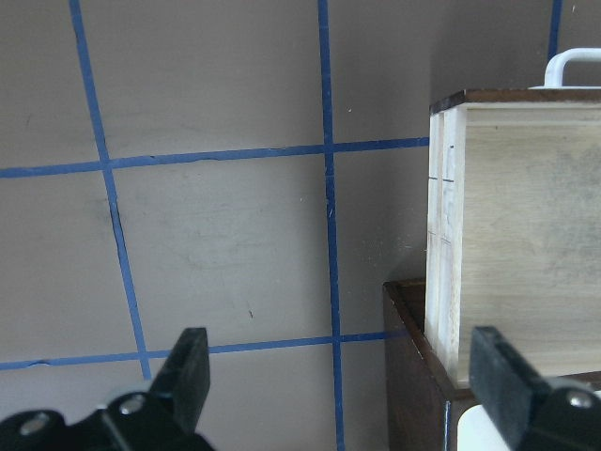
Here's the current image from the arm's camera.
- How far ahead of the fingertips, along the approach axis, is the white bar handle @ (585,55)? Round it.
- 21 centimetres
- In the wrist camera image, what side-to-side and up-down translation aligns the tool tip with the white bar handle @ (585,55)? Round it.
- right: 19 centimetres, then up: 13 centimetres
